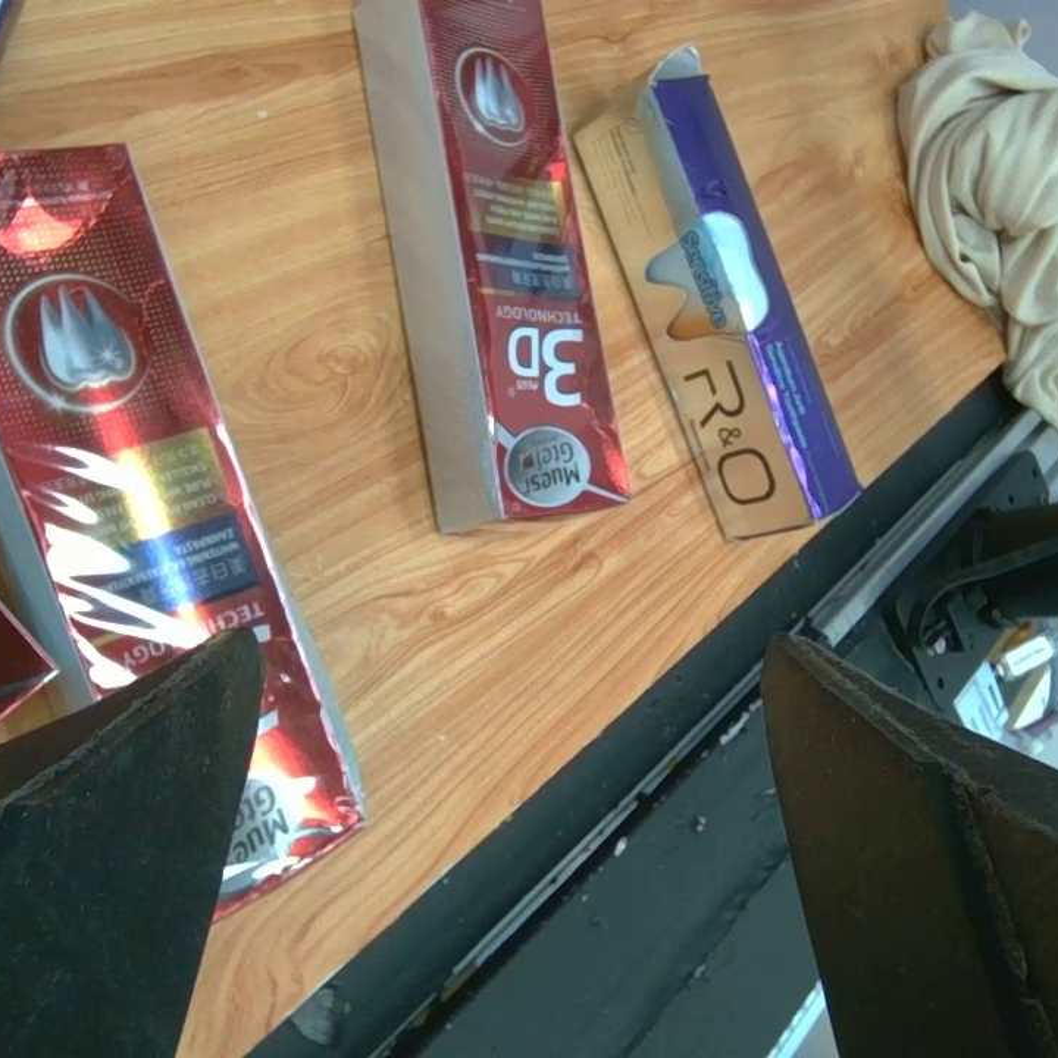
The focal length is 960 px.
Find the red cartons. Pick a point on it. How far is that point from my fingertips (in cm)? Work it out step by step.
Where the fingertips would meet: at (511, 660), depth ≈ 14.9 cm
Red cartons: at (113, 463), depth ≈ 23.5 cm
Forward = object depth - fingertip depth = 23.5 - 14.9 = 8.6 cm
Right of the fingertips ≈ -9.9 cm
Down from the fingertips ≈ -3.7 cm
Straight-line distance = sqrt(forward^2 + right^2 + down^2) = sqrt(8.6^2 + (-9.9)^2 + (-3.7)^2) = 13.6 cm
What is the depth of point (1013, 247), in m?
0.560
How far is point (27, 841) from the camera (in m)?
0.077
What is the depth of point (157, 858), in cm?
10.6
